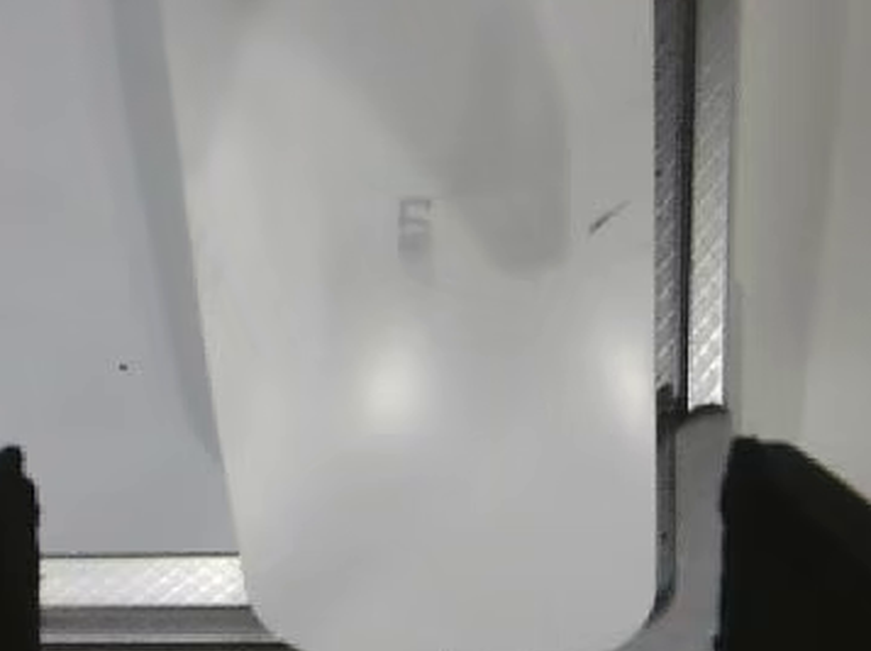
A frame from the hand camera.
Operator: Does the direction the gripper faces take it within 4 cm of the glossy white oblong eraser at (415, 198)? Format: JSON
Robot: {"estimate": true}
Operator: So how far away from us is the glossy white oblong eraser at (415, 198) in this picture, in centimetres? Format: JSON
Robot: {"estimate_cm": 16.0}
